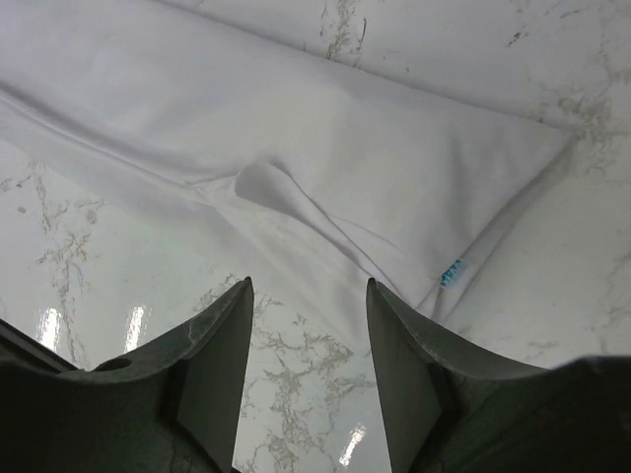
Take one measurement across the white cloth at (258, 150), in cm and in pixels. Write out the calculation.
Real size ≈ 17.1 cm
Edges: (223, 263), (291, 49)
Size in the image = √((291 - 223)² + (263 - 49)²) = 225 px
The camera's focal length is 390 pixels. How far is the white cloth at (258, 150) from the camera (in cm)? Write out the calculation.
Depth = focal length · real size / size in the image = 390 · 17.1 / 225 = 29.6 cm
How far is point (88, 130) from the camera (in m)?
0.340
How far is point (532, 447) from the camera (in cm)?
4.4
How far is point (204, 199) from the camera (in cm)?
31.3
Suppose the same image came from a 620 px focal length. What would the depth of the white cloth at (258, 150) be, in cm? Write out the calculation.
Depth = focal length · real size / size in the image = 620 · 17.1 / 225 = 47.1 cm
